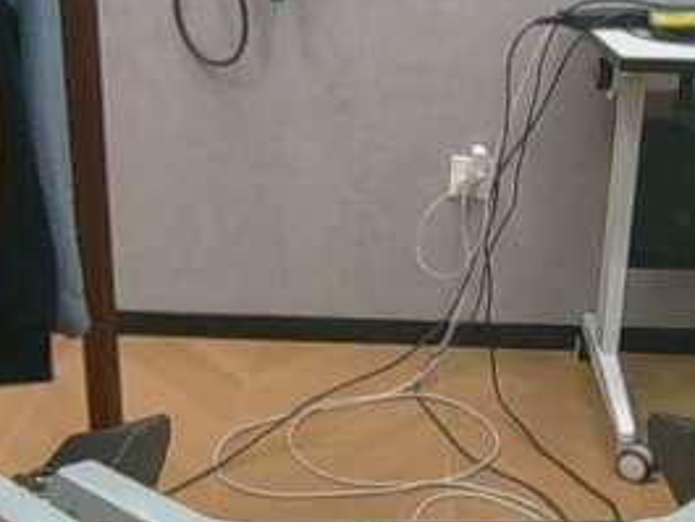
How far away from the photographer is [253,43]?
6.643 feet

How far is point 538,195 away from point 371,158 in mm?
351

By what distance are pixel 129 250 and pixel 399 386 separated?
63.5 centimetres

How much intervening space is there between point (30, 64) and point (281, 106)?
4.046ft

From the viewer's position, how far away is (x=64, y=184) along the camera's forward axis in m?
0.95

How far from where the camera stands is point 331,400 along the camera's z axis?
2.01 meters

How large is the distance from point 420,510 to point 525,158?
77.2 centimetres

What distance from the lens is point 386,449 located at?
1840 millimetres

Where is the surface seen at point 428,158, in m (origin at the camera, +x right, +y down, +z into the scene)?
(0.166, -0.210, 2.093)

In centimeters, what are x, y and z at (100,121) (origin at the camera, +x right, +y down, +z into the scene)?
(-31.8, -18.1, 132.9)

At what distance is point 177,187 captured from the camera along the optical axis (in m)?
2.14

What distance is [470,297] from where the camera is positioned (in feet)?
7.20

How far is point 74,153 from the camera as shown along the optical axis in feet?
4.28

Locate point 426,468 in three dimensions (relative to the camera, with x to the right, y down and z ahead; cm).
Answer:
(13.5, 35.2, 178.6)

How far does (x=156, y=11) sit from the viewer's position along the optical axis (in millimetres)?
2008

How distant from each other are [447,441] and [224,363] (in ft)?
1.73

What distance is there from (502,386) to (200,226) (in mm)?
700

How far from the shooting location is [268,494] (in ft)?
5.59
